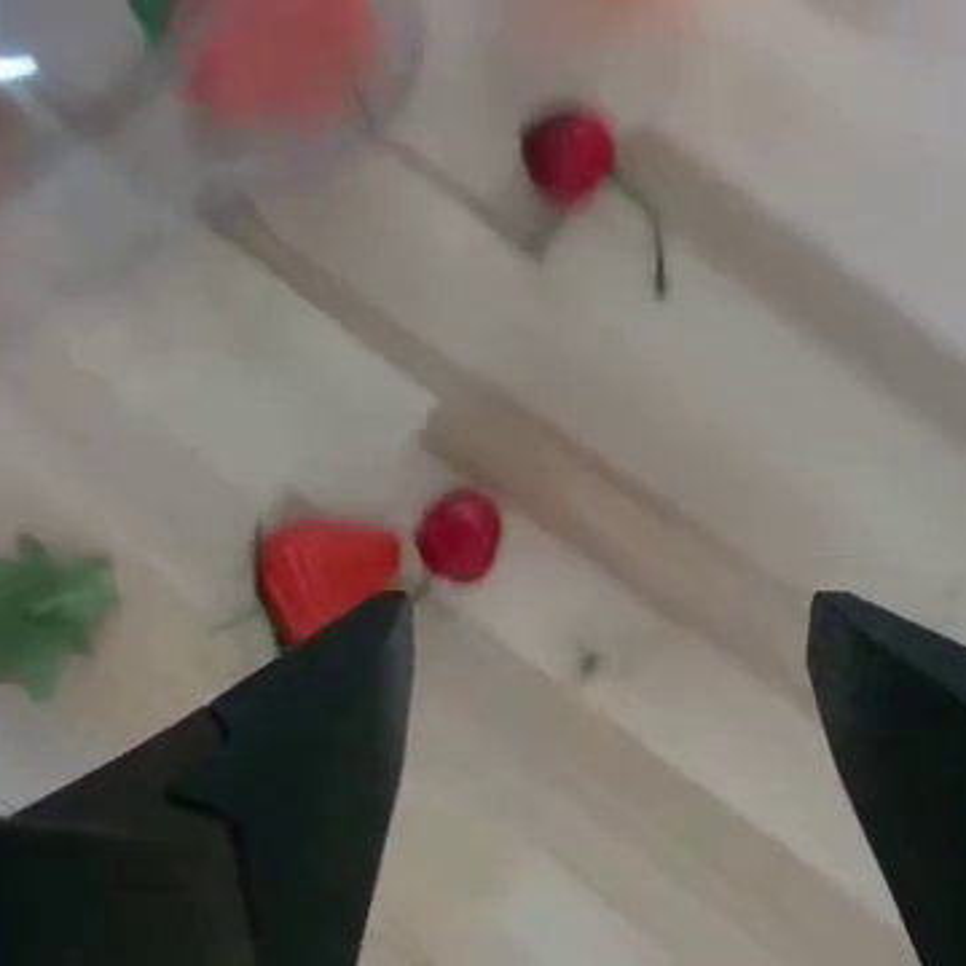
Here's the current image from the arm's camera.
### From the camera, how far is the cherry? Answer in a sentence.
It's about 0.220 m away.

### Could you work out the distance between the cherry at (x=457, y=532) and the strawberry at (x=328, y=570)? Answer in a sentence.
I get 0.033 m.

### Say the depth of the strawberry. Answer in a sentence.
The camera is 0.219 m from the strawberry.

